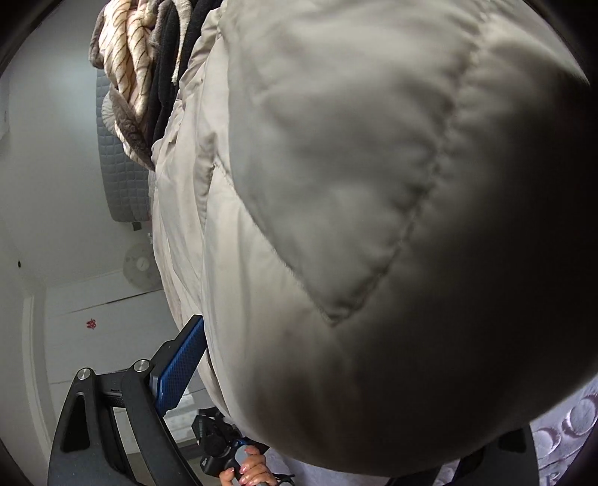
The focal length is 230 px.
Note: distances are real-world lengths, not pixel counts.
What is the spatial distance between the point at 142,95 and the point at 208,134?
13.83 inches

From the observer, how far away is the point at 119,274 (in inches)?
76.16

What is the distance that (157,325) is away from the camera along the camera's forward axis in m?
1.827

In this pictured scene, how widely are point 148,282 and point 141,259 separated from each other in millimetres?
255

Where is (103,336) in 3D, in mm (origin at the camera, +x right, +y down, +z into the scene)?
(-1795, 761, 1513)

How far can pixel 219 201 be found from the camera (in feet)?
0.205

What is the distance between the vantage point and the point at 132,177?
3.995 feet

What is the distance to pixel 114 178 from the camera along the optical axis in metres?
1.167

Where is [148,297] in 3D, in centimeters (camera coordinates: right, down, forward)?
(-146.1, 42.1, 196.5)

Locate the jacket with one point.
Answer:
[355,187]

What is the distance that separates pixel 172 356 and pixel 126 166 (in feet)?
5.325

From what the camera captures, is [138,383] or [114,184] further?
[114,184]

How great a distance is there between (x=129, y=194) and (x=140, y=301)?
113.0 cm

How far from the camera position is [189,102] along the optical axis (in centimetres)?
8.7

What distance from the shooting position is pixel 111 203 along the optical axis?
1322mm

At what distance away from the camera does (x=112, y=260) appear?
70.96 inches
